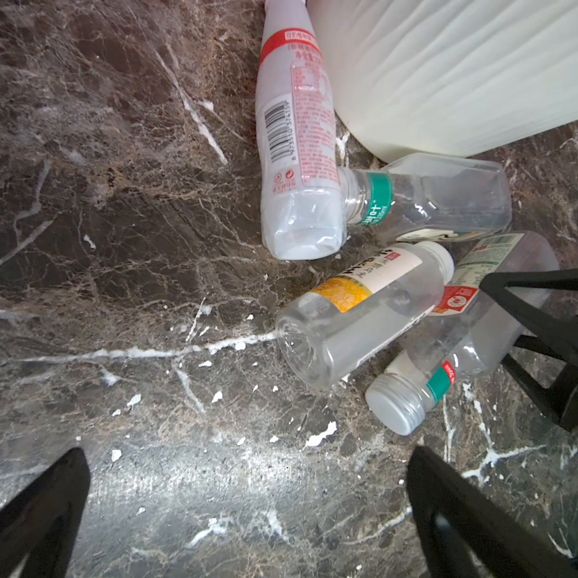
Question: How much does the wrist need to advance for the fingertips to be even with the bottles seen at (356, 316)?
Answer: 0.112m

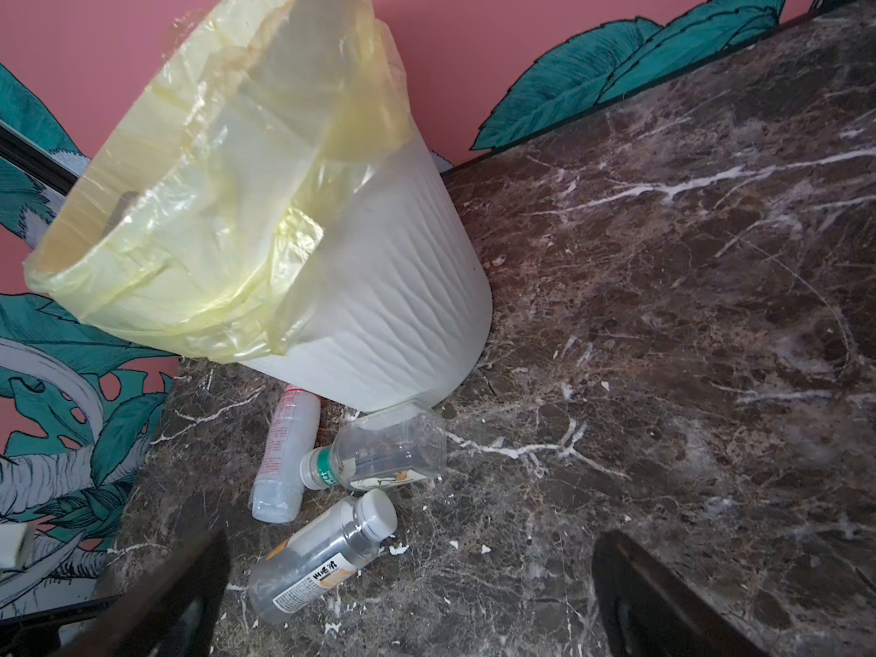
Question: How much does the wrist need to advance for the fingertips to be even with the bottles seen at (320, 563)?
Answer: 0.145m

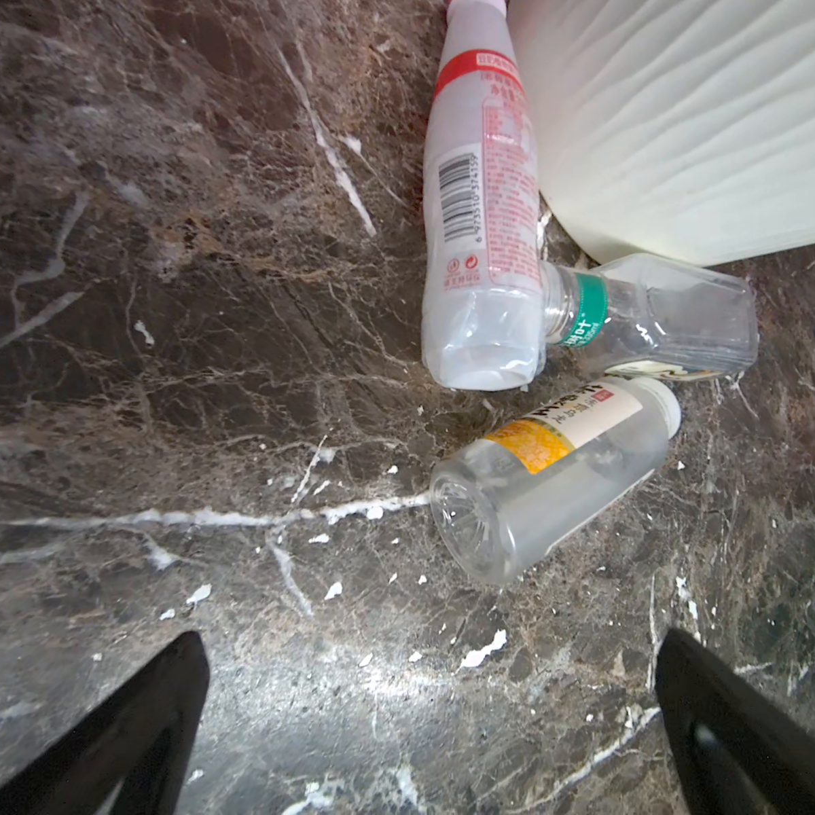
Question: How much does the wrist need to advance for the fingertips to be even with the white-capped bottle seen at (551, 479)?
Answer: 0.098m

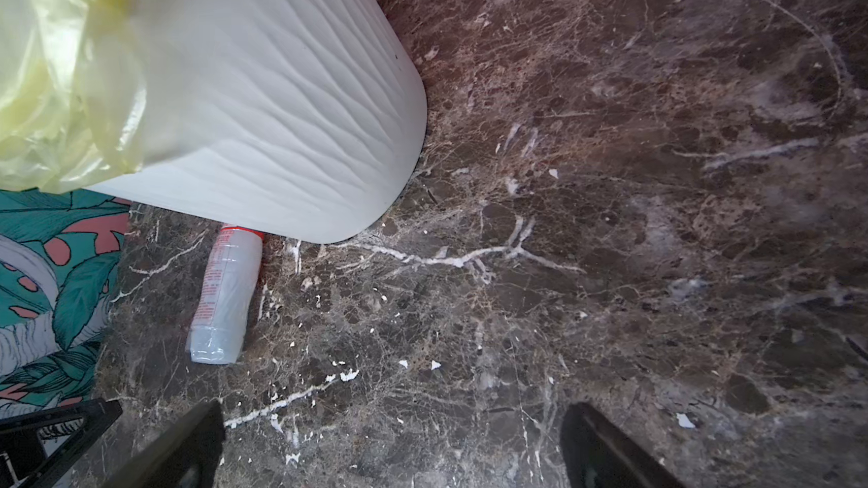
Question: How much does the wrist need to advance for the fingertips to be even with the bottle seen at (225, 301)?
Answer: 0.215m

